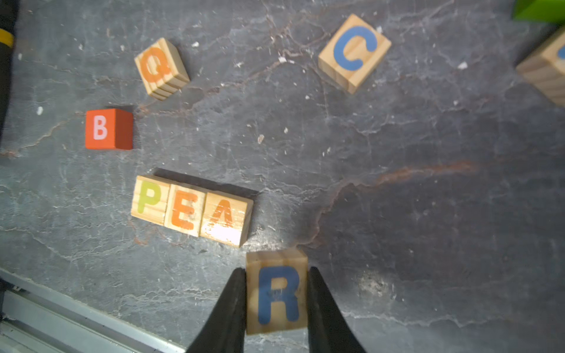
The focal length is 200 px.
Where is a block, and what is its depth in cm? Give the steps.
Pixel: (356, 49)
Opposite edges: (333, 37), (373, 69)
Size in the image = √((373 - 333)² + (69 - 37)²) = 51 px
Physical size ≈ 3.1 cm
Depth = focal length · physical size / size in the image = 200 · 3.1 / 51 = 12.2 cm
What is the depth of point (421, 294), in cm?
12.3
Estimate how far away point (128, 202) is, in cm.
16.9
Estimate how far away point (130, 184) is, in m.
0.169
